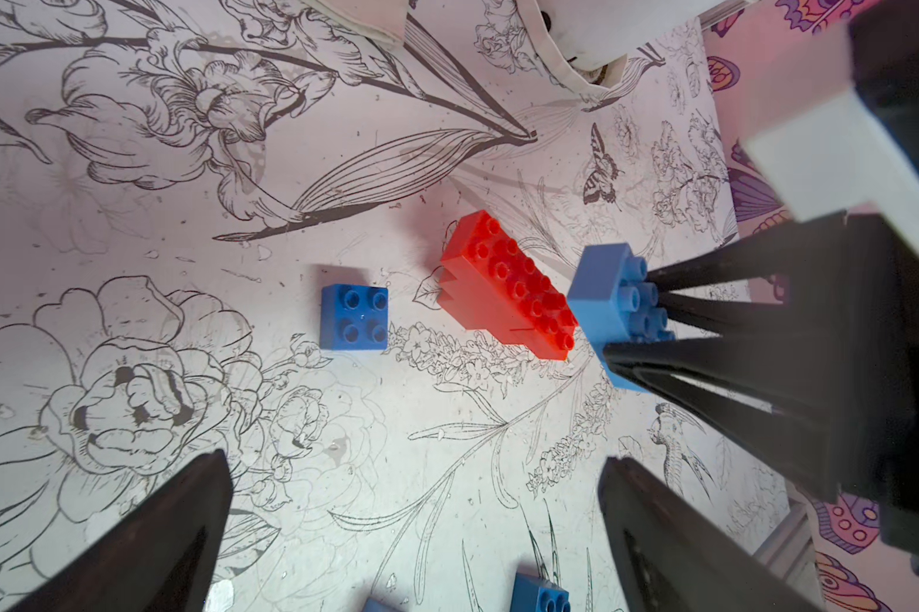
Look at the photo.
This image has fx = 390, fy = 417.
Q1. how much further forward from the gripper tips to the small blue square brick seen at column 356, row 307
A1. approximately 10.6 centimetres

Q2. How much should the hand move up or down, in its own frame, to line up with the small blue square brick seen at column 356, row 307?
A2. down 2.5 centimetres

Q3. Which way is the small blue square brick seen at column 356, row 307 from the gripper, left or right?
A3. left

